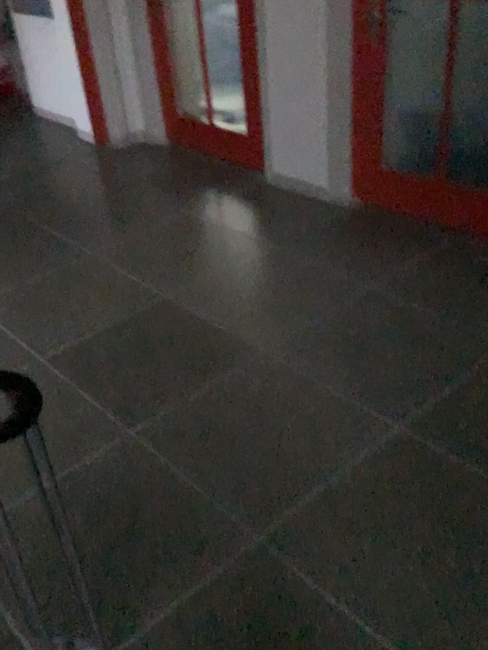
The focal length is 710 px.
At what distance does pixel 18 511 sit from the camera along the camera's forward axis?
83.0 inches

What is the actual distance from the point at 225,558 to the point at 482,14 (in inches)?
104

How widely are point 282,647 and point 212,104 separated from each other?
3.71 meters

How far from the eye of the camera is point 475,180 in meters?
3.51

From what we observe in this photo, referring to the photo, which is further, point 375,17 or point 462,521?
point 375,17

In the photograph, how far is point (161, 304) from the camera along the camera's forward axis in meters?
3.29

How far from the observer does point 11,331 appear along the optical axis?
320cm

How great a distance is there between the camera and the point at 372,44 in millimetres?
3572

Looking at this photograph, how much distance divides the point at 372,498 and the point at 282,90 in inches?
104

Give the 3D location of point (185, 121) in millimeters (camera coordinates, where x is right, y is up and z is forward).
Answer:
(-409, 1420, 4958)

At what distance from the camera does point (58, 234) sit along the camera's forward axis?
159 inches

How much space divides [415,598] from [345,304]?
1.48m

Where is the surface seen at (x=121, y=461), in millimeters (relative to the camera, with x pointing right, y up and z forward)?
(-422, -472, 2465)

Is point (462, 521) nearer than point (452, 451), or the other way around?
point (462, 521)

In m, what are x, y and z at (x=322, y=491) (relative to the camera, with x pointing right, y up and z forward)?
(0.25, -0.53, 2.27)

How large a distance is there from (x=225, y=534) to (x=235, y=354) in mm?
921

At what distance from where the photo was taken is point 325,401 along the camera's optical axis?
2.63 m

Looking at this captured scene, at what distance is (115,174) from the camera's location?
478 centimetres

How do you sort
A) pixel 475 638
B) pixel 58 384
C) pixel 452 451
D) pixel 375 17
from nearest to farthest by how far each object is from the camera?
1. pixel 475 638
2. pixel 452 451
3. pixel 58 384
4. pixel 375 17

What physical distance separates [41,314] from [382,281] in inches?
62.2

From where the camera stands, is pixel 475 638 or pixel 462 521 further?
pixel 462 521

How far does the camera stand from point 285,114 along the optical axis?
13.5 ft

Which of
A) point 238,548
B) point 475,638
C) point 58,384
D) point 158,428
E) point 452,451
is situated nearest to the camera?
point 475,638
